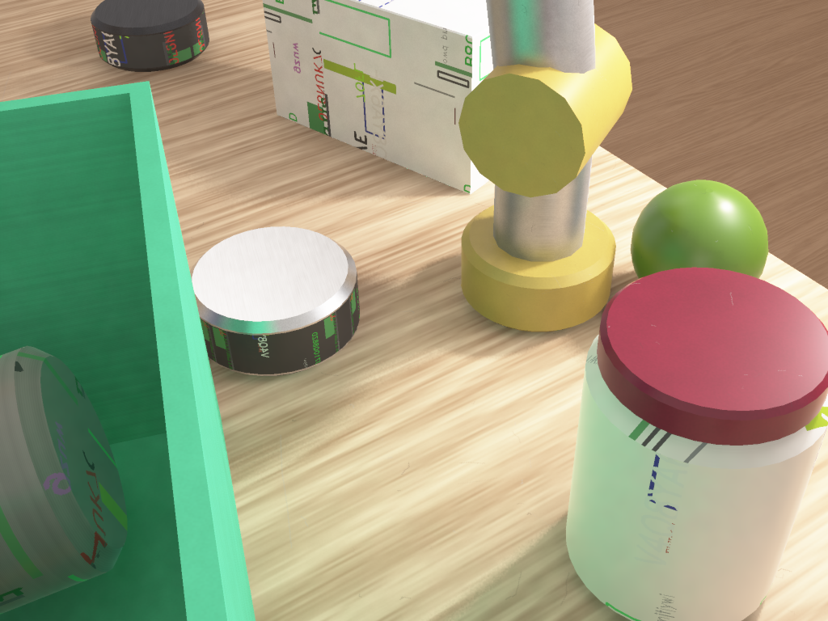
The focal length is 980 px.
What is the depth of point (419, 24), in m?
0.55
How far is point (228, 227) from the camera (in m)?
0.58
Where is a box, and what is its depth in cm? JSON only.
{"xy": [383, 76], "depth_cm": 59.3}
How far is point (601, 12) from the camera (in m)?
3.08
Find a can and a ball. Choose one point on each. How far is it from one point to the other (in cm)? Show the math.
Can: at (149, 33), depth ≈ 71.6 cm
Ball: at (699, 231), depth ≈ 46.3 cm
Offset across the image ≈ 36.7 cm
Depth offset = 71.6 - 46.3 = 25.3 cm
Distance = sqrt(offset across the image^2 + depth offset^2) = sqrt(36.7^2 + 25.3^2) = 44.6 cm
